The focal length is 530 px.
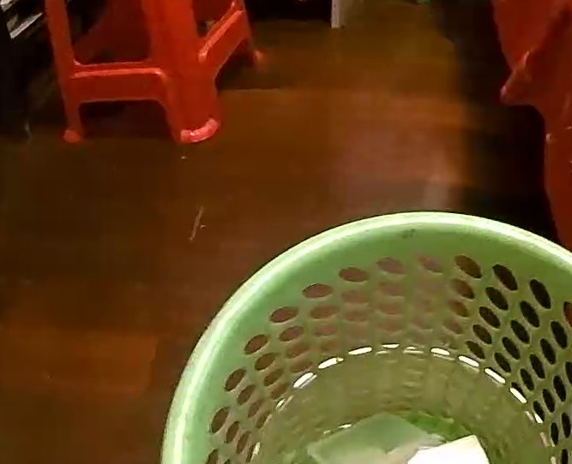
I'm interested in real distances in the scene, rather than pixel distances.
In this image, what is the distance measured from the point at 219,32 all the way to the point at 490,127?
1.931 feet

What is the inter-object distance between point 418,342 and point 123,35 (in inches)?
40.31

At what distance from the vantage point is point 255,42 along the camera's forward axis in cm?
131.0

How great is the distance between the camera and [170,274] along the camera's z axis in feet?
2.696

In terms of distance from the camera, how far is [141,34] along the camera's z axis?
3.570ft

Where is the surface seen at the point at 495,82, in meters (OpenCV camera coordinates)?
(0.476, -0.379, 1.167)

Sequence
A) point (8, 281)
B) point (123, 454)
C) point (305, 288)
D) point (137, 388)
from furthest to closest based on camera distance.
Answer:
point (8, 281) → point (137, 388) → point (123, 454) → point (305, 288)

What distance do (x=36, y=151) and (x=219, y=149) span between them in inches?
17.66

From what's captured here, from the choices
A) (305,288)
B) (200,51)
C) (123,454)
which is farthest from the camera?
(200,51)

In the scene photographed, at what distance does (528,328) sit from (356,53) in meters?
1.074

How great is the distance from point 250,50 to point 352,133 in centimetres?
36.8

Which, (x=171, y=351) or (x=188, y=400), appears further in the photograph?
(x=171, y=351)

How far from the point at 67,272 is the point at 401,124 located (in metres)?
0.690

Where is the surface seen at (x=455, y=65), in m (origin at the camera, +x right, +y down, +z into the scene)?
(0.393, -0.427, 1.216)

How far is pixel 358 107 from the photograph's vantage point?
3.589 ft

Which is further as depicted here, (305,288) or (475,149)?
(475,149)

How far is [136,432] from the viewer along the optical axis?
0.645m

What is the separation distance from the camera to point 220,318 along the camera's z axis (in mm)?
259

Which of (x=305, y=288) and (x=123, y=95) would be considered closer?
(x=305, y=288)

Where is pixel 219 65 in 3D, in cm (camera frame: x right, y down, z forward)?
(-14.6, -34.9, 105.8)

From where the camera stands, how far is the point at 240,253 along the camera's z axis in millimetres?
838

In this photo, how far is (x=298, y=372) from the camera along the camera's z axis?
1.099ft

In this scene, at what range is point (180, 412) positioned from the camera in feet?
0.756
